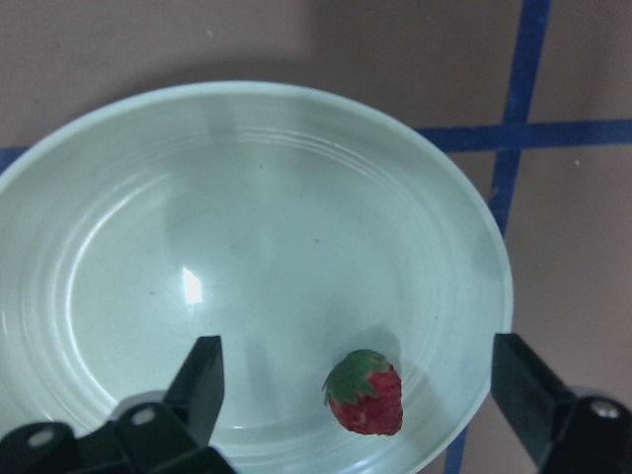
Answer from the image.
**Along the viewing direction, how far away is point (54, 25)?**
0.13 m from the camera.

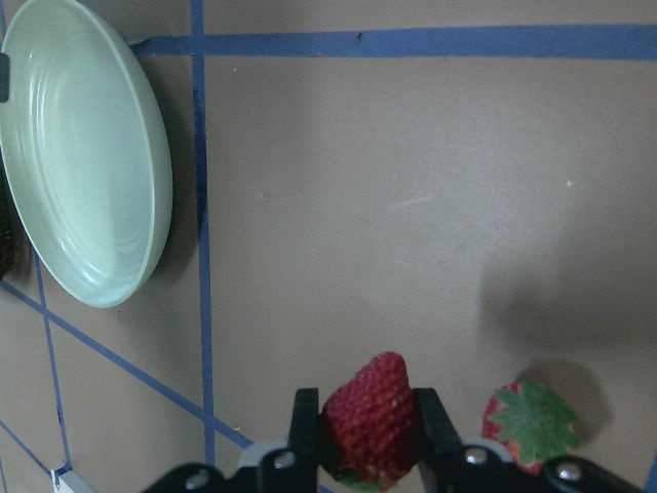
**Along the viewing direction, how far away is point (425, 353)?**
0.21 m from the camera.

